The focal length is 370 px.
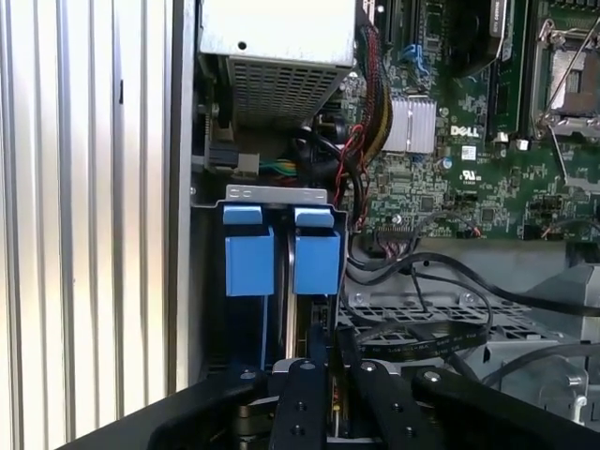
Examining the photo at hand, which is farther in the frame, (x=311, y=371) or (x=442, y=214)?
(x=442, y=214)

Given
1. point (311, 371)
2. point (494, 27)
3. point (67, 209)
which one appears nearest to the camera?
point (311, 371)

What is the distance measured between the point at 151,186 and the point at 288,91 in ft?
0.55

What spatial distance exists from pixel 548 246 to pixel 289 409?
35.5 cm

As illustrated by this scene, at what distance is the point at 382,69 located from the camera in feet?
0.76

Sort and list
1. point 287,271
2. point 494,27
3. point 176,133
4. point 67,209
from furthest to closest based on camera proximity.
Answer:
1. point 67,209
2. point 494,27
3. point 287,271
4. point 176,133

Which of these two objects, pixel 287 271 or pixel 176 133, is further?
pixel 287 271

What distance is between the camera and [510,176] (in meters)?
0.32

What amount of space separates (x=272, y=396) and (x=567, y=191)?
35.3 cm

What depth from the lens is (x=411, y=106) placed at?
0.30 meters

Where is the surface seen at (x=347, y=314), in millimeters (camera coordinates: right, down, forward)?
(38, 67, 296)

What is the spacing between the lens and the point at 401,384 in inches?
3.66

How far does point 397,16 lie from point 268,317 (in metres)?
0.26

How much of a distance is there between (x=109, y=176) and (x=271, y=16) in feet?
0.69

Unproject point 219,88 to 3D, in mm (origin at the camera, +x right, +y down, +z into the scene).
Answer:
(-38, -67, 177)

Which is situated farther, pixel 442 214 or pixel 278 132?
pixel 442 214

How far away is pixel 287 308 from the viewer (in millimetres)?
172

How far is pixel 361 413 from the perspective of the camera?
0.09 metres

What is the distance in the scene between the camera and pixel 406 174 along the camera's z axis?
1.009ft

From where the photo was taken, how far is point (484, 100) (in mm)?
312

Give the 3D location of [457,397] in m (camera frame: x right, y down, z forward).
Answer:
(0.037, 0.040, 0.087)

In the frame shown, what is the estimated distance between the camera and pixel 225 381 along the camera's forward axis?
97mm

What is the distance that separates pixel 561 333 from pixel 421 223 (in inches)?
4.96
